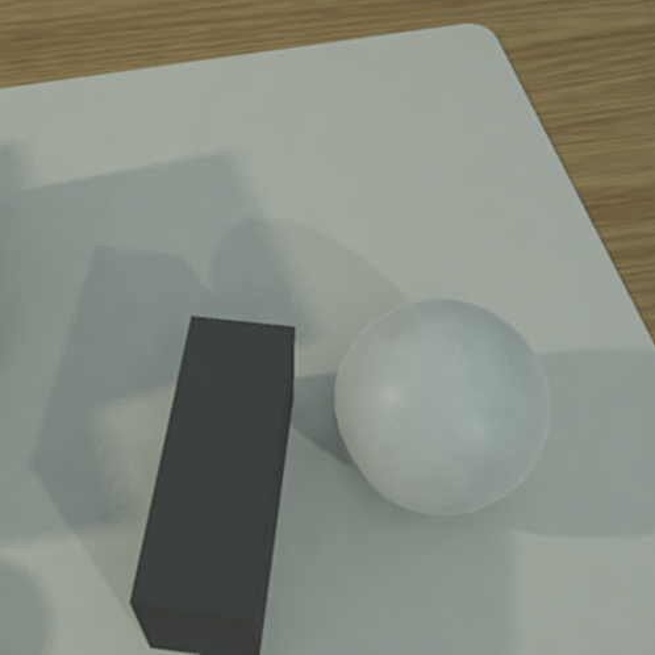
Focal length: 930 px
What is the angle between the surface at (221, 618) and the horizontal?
approximately 88 degrees
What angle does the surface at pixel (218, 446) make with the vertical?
approximately 90 degrees
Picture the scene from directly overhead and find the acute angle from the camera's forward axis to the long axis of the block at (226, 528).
approximately 2 degrees
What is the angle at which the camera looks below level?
approximately 57 degrees
